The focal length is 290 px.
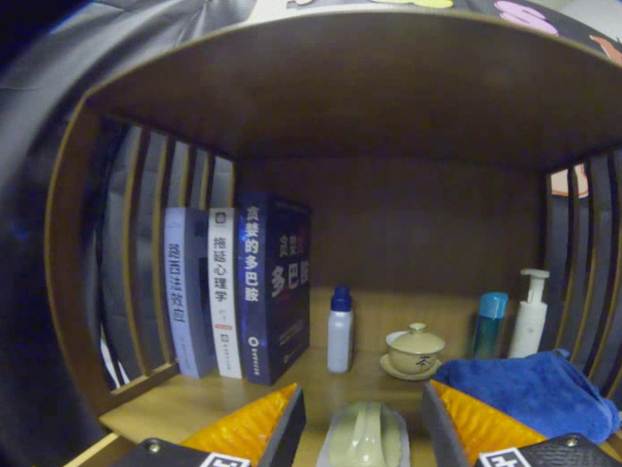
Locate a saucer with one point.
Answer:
(421, 376)

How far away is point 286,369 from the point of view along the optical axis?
36.9 centimetres

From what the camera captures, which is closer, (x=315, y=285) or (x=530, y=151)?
(x=530, y=151)

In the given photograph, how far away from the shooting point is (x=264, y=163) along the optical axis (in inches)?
20.13

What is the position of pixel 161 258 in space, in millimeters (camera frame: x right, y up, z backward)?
(-189, -28, -334)

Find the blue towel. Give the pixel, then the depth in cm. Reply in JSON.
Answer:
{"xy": [532, 392], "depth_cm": 18.0}

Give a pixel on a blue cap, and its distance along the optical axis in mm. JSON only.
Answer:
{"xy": [342, 299], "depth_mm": 374}

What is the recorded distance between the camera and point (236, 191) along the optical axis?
1.690ft

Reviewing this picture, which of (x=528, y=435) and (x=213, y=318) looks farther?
(x=213, y=318)

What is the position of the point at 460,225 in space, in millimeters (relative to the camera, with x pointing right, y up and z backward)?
(231, 21, -417)

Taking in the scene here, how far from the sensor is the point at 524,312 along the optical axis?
1.009 feet

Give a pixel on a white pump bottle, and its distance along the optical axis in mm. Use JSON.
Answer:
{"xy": [530, 315], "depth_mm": 300}

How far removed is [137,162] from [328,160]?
0.995ft

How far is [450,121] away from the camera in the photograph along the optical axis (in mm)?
280

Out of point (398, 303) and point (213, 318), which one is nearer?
point (213, 318)

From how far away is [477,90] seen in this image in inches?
7.91

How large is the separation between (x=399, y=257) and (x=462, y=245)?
104 mm

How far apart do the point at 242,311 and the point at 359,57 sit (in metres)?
0.319

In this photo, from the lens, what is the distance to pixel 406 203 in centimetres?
44.5

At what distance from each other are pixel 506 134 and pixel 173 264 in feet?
1.429

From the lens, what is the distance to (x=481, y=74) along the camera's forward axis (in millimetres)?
175

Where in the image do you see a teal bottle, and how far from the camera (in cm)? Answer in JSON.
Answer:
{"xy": [489, 324], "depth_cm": 31.5}

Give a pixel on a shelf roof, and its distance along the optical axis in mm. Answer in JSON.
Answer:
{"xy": [376, 86], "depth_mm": 235}
